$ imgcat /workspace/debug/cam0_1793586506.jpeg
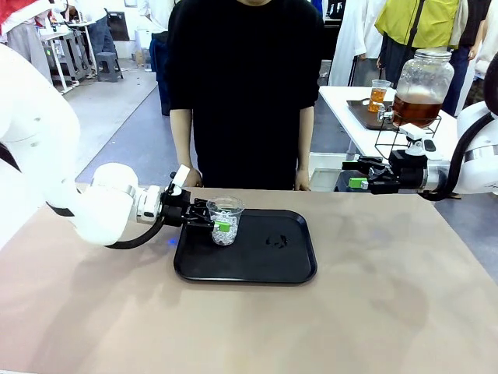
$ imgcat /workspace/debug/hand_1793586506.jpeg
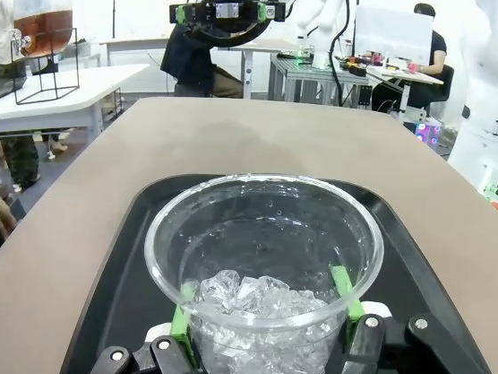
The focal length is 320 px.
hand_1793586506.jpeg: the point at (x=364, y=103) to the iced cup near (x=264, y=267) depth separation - 82.0 inches
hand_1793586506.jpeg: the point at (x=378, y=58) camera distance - 88.0 inches
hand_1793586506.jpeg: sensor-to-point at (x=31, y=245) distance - 9.9 inches
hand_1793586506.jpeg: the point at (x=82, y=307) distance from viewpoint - 8.0 inches
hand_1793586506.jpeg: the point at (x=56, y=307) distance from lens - 7.8 inches
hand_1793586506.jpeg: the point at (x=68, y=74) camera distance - 37.0 inches
